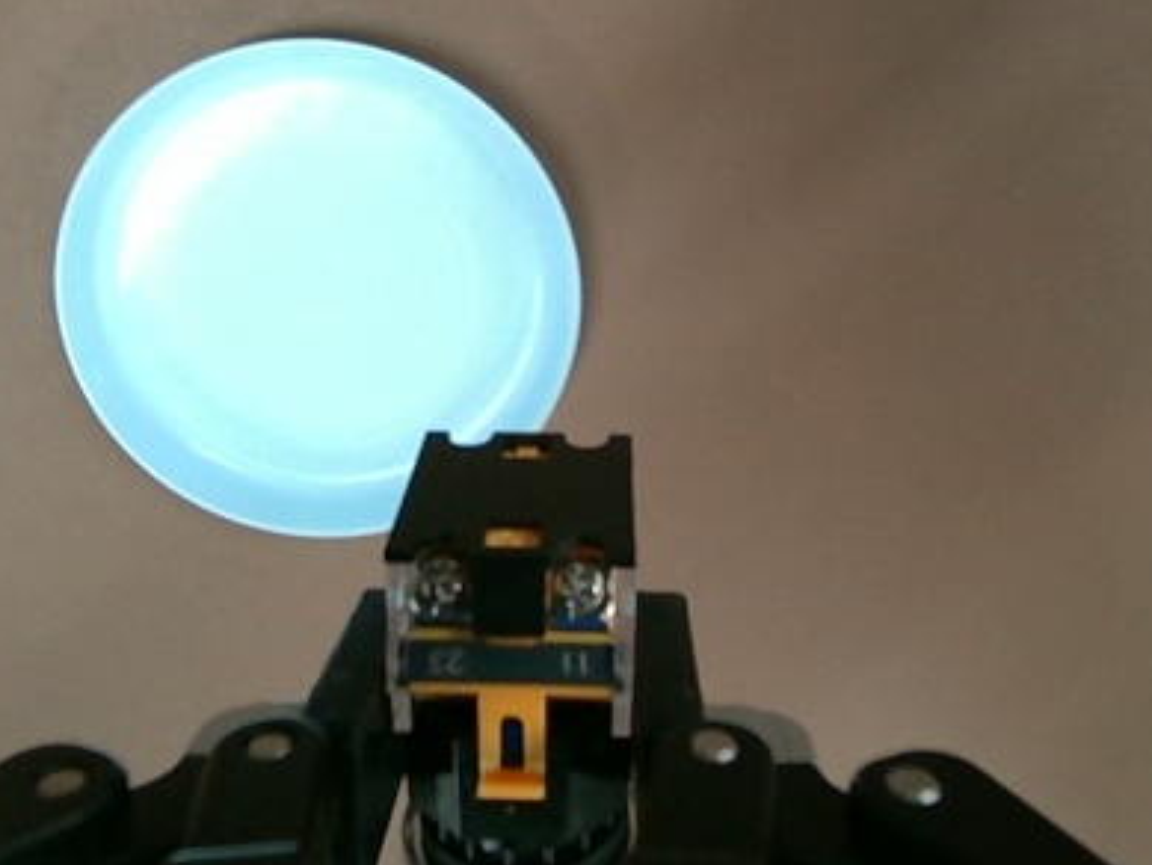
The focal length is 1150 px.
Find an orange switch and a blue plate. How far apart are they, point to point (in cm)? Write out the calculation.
Orange switch: at (513, 644), depth ≈ 12.2 cm
Blue plate: at (315, 285), depth ≈ 41.9 cm
Offset in the image plane ≈ 9.8 cm
Depth offset = 41.9 - 12.2 = 29.7 cm
Total distance = √(offset in the image plane² + depth offset²) = √(9.8² + 29.7²) = 31.3 cm
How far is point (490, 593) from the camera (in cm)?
12.2
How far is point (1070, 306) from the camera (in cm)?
44.9
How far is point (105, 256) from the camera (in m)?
0.406
